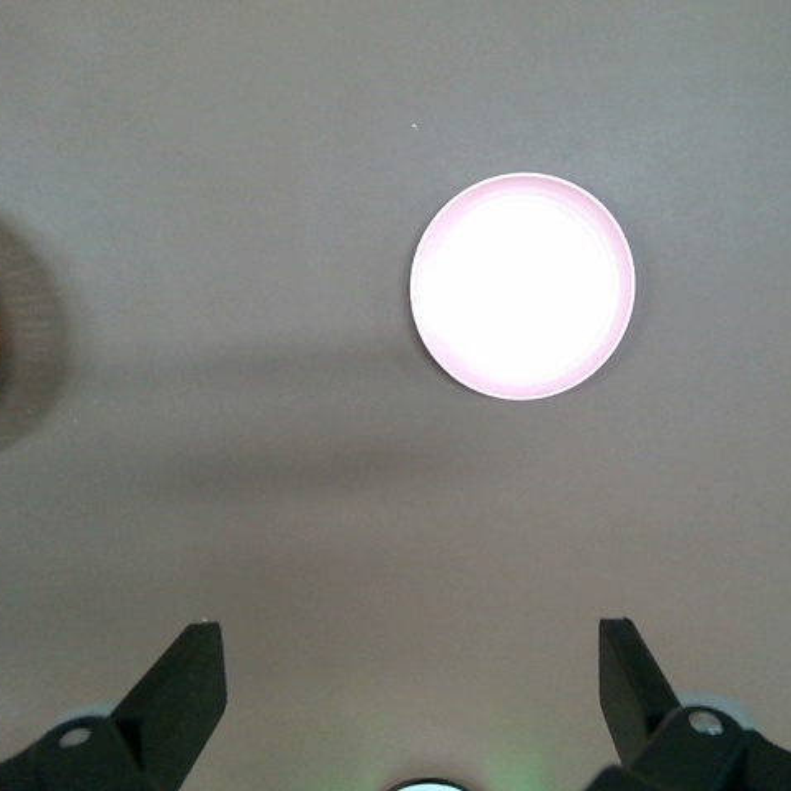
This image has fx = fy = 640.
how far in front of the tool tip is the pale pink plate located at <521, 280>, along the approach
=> Roughly 42.0cm
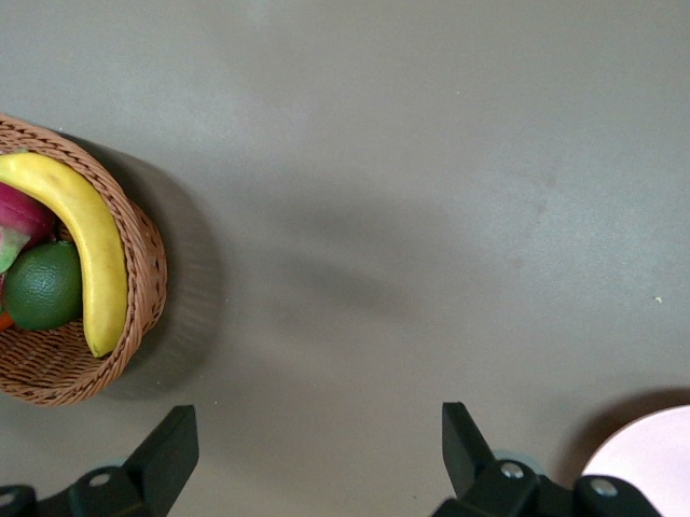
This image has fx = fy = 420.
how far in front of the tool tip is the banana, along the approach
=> Roughly 19.3cm
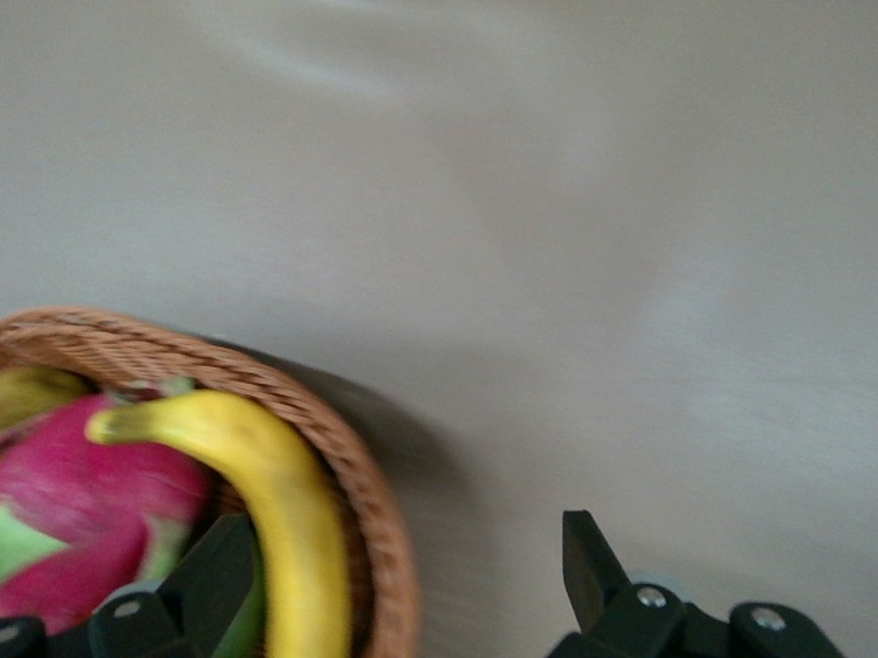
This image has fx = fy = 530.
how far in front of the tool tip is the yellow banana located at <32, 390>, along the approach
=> Roughly 14.7cm
